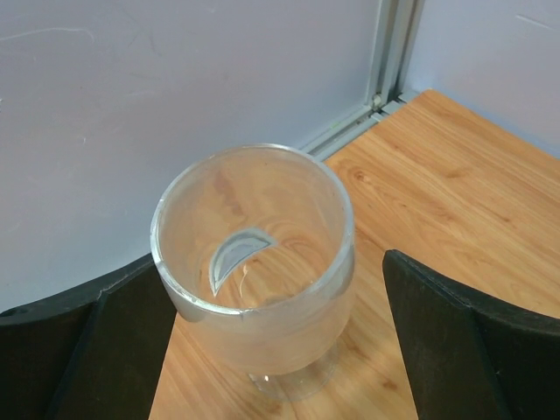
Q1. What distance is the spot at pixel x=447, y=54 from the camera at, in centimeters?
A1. 35.2

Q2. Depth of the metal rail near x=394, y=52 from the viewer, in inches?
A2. 15.0

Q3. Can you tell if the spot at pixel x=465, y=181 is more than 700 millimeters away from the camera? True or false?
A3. False.

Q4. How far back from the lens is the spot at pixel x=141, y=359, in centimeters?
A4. 10.6

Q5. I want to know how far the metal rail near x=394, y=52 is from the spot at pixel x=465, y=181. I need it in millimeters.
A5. 171

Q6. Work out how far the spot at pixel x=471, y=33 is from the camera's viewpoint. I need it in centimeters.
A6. 32.2

